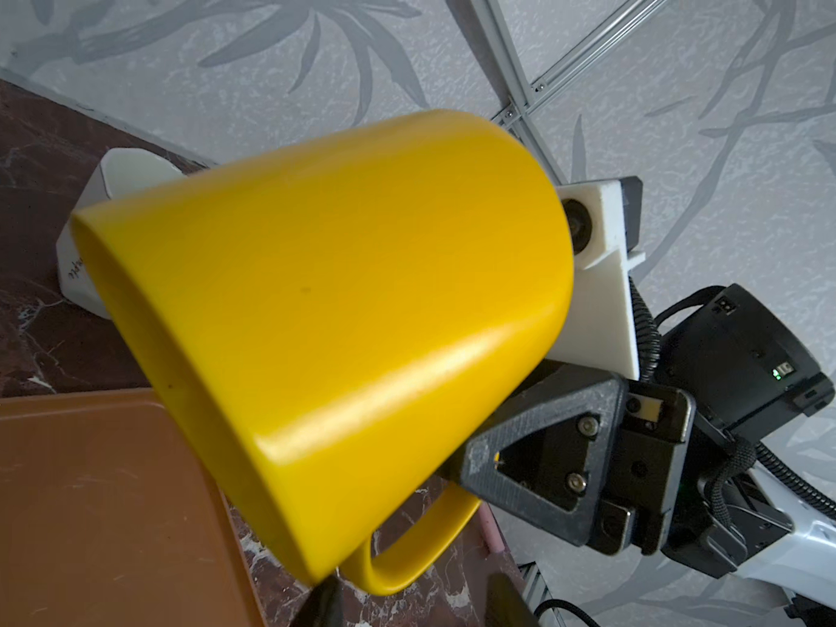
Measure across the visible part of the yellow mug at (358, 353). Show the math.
True size ≈ 11.2 cm
Edges: (294, 146), (425, 569)
Apparent size = √((425 - 294)² + (569 - 146)²) = 443 px
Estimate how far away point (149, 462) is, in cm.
31.3
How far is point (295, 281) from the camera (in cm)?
6.2
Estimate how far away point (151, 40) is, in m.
0.428
